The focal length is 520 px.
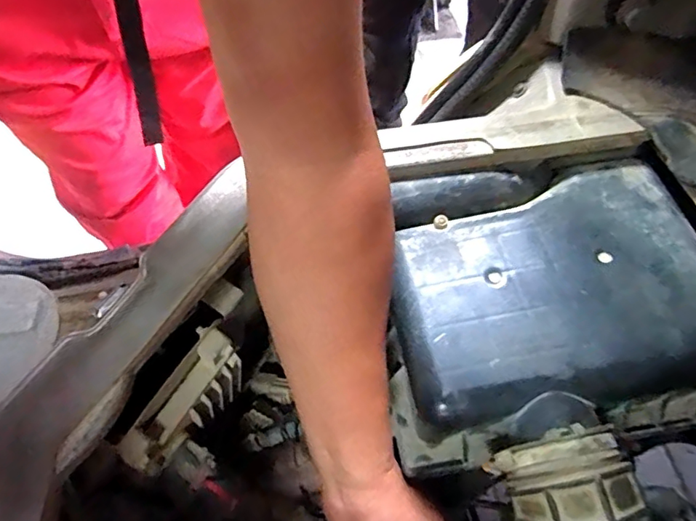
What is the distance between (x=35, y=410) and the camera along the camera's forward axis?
284mm

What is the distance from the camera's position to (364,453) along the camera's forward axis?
1.181ft

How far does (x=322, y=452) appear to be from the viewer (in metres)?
0.376

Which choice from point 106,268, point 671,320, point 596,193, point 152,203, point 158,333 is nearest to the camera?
point 158,333

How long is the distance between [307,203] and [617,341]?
21.6 centimetres

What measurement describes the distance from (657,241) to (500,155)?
124 millimetres

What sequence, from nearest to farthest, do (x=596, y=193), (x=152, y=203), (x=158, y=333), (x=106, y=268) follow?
(x=158, y=333) → (x=596, y=193) → (x=106, y=268) → (x=152, y=203)

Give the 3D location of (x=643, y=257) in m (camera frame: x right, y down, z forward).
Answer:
(0.204, -0.003, 0.376)

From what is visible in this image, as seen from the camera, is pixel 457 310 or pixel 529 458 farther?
pixel 457 310

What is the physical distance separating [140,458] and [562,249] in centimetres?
31.5

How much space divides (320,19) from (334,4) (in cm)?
1.1

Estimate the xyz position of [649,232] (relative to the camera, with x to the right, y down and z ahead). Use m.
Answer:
(0.215, -0.021, 0.386)

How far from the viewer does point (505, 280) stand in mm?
371

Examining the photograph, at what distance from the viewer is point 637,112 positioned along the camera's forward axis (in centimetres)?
41.0

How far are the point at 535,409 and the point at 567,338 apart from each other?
51 mm

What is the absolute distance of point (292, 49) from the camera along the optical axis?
245 millimetres

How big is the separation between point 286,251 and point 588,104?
0.904 ft

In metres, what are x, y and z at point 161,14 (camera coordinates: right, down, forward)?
(-0.206, -0.273, 0.553)

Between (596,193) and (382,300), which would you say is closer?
(382,300)

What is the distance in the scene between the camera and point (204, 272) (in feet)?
1.106

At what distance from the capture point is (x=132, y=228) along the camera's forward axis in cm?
76.2

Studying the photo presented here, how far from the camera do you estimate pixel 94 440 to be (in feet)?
0.927

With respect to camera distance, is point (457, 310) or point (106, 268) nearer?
point (457, 310)
